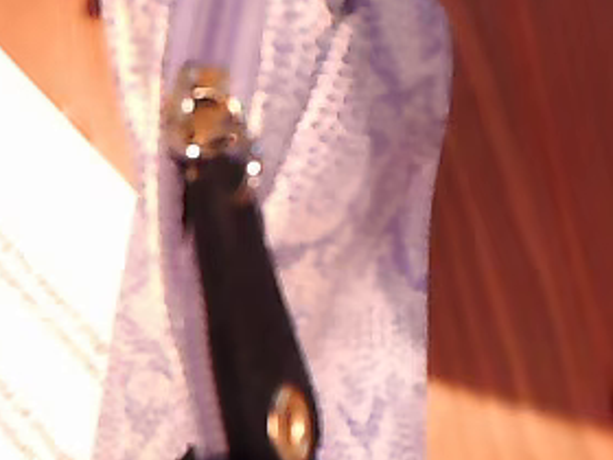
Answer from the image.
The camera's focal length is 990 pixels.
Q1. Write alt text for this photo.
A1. Blurry close-up of a pale purple patterned item with a zip and a black pull, on a reddish-brown surface.

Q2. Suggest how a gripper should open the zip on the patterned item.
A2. Grip the black pull and draw it gently along the zip.

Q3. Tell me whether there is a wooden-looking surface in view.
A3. Yes, there is.

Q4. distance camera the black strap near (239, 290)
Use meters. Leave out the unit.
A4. 0.106

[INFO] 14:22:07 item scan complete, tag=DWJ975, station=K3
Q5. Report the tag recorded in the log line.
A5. DWJ975

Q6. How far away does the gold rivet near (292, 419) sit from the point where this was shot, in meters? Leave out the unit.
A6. 0.103

